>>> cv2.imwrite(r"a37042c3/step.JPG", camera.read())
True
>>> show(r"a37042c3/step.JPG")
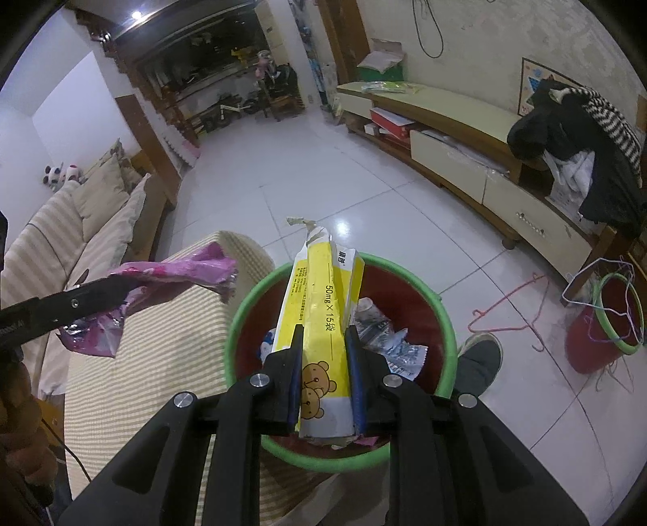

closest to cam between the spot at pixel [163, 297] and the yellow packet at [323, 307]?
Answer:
the yellow packet at [323, 307]
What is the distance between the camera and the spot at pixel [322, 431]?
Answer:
0.080 metres
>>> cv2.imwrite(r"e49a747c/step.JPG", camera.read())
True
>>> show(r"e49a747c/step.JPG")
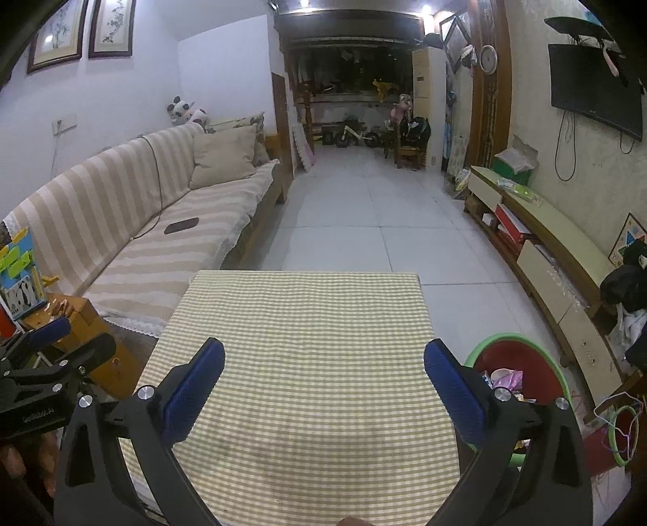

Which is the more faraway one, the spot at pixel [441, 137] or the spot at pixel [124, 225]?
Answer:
the spot at pixel [441, 137]
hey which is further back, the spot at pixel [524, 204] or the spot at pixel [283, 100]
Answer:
the spot at pixel [283, 100]
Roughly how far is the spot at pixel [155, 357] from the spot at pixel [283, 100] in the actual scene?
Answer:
2.292 metres
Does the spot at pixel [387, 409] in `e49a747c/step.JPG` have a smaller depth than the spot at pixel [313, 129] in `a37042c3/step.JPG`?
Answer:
yep
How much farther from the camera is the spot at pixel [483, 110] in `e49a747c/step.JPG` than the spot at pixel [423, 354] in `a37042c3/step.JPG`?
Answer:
1.333 metres
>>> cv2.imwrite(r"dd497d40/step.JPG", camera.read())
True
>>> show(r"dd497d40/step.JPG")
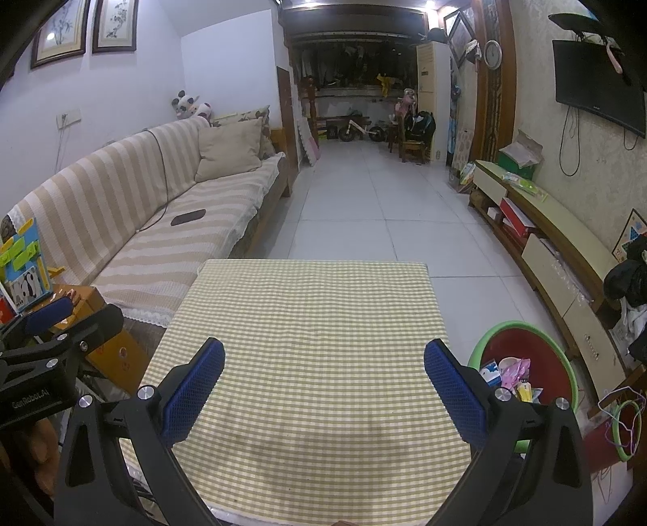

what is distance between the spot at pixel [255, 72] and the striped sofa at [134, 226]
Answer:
1.489 metres
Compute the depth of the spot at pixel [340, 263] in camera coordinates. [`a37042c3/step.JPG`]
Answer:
0.137 metres
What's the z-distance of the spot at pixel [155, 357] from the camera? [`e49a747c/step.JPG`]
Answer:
0.379 metres
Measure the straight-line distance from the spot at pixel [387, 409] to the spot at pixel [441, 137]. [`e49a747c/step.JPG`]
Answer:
3.167 metres
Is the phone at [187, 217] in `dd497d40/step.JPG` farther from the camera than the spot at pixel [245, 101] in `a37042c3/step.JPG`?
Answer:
nope
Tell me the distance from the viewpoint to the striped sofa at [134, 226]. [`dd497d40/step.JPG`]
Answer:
0.915 metres
